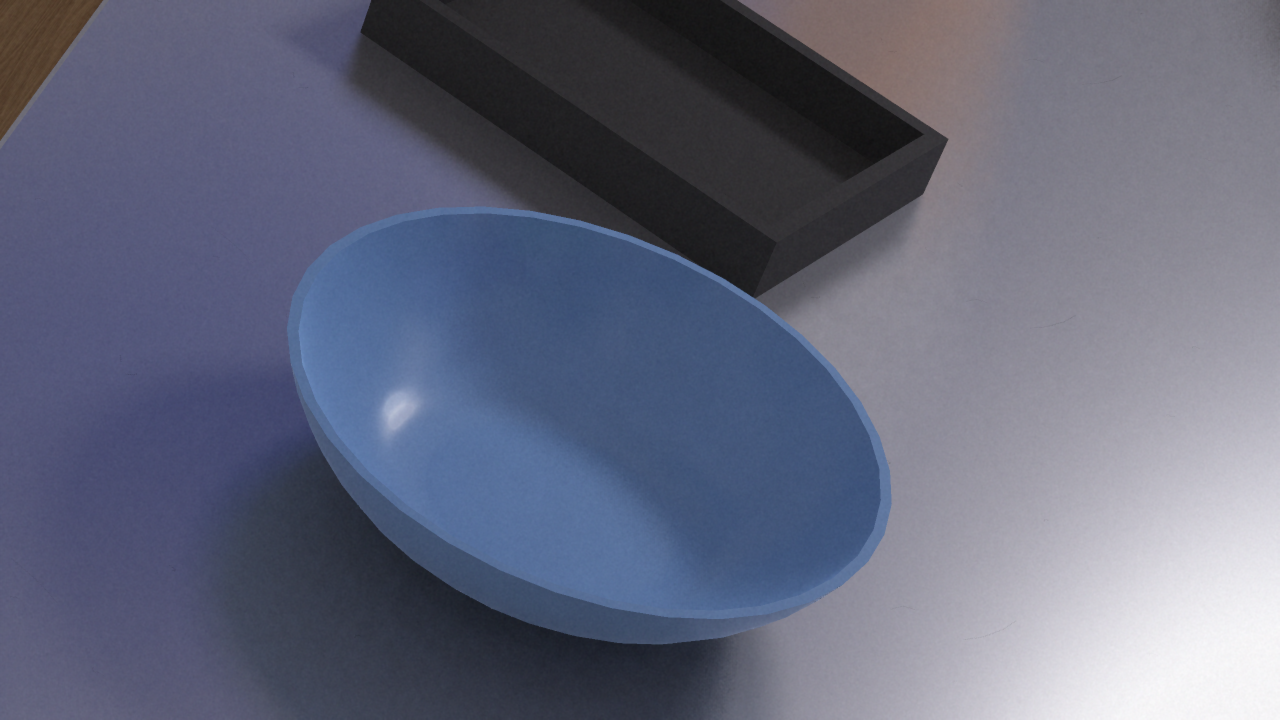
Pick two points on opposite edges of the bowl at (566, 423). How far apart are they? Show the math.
Physical span: about 15.8 cm
Edge pixels: (289, 313), (875, 547)
Apparent span = sqrt((875 - 289)^2 + (547 - 313)^2) = 631 px
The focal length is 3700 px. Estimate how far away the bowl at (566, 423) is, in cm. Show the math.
Distance = focal length * physical span / apparent span = 3700 * 15.8 / 631 = 92.6 cm
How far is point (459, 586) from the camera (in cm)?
89.1
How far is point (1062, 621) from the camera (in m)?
1.00
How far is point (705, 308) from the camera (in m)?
1.00
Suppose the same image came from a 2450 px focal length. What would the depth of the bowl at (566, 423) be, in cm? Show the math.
Distance = focal length * physical span / apparent span = 2450 * 15.8 / 631 = 61.3 cm
